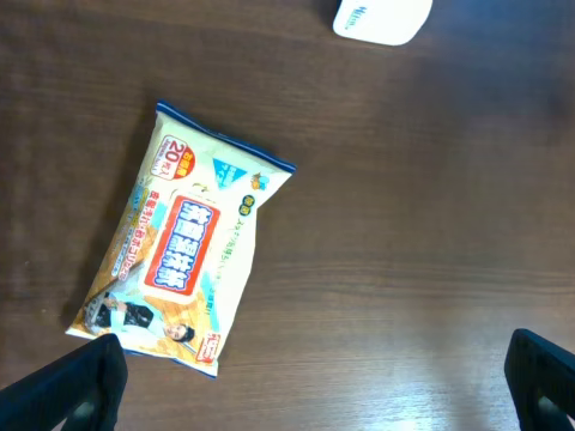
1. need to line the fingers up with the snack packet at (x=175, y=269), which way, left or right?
Measured against the claw, the snack packet at (x=175, y=269) lies left.
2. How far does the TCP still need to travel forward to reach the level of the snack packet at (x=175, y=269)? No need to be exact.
The approach depth from the fingertips to the snack packet at (x=175, y=269) is about 0.22 meters.
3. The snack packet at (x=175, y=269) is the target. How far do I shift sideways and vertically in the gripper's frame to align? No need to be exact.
Aligning the claw with the snack packet at (x=175, y=269) in the gripper frame takes 0.13 meters to the left and 0.12 meters down.
